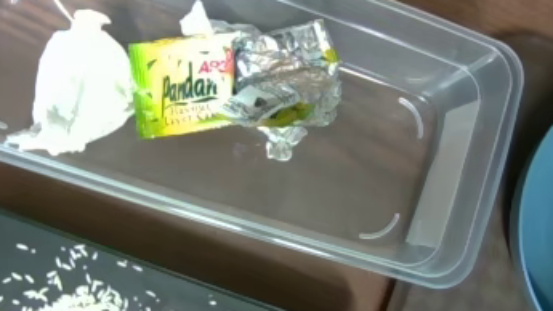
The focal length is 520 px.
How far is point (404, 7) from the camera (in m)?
0.26
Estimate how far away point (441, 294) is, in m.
0.36
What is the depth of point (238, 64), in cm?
29.2
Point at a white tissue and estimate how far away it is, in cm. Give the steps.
Position in the image: (85, 80)
Edge pixels: (38, 71), (132, 111)
Size in the image = √((132 - 38)² + (111 - 71)²) = 102 px
Physical size ≈ 5.7 cm
Distance = focal length · physical size / size in the image = 520 · 5.7 / 102 = 29.1 cm
